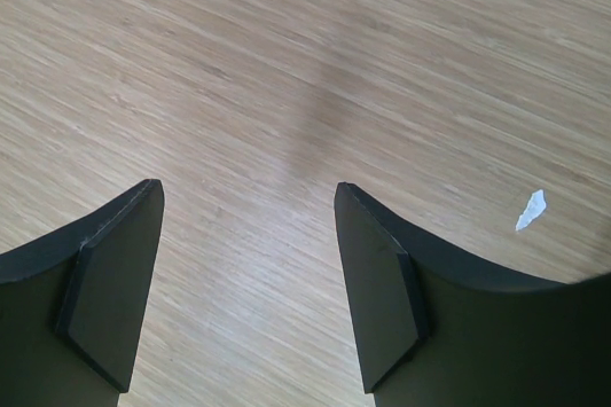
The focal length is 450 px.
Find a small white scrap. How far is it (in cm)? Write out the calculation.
Location: (535, 206)
Edge pixels: (524, 227), (544, 191)
Apparent span = √((544 − 524)² + (227 − 191)²) = 41 px
Actual span ≈ 2.6 cm
Distance = focal length × actual span ÷ apparent span = 450 × 2.6 ÷ 41 = 28.5 cm
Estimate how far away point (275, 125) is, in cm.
31.7
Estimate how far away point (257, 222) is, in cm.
32.0
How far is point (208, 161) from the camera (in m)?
0.33
